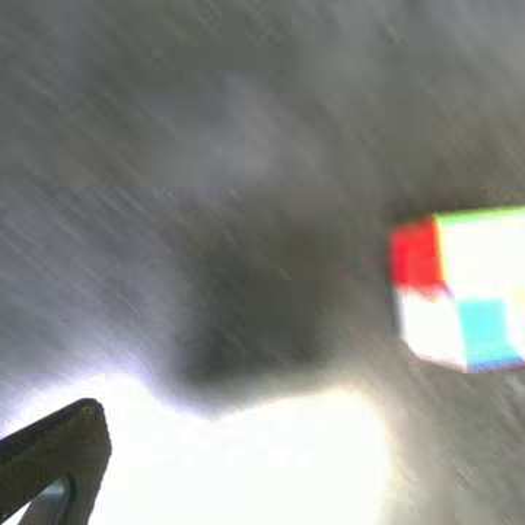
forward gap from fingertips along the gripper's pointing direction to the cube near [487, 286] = 82 millimetres
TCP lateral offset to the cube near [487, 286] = 55 millimetres right
